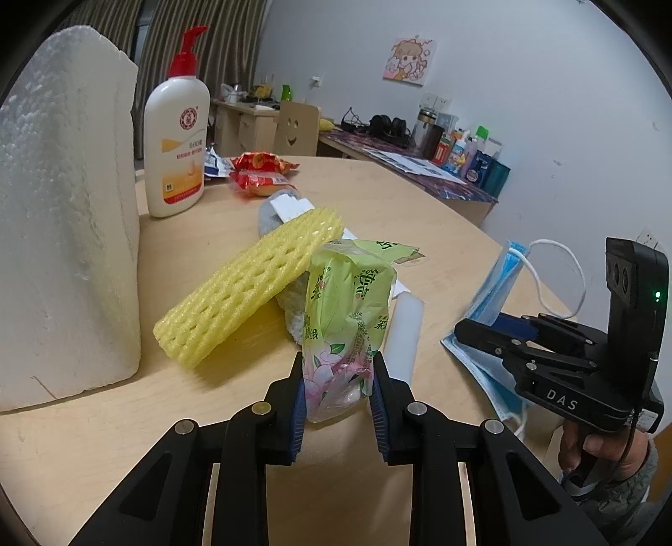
Quick one: depth of point 413,120 in m? Return JSON. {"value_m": 1.052}
How far is point 168,107 from me, looking through this camera in m? Return JSON. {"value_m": 0.144}
What distance is point 298,114 from the camera at in m? Return JSON. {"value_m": 0.784}
What's the depth of point 217,234 in this frame in m? Return JSON. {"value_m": 0.215}
How far off is point 300,96 from whoever took this picture in m? Return JSON. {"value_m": 1.693}
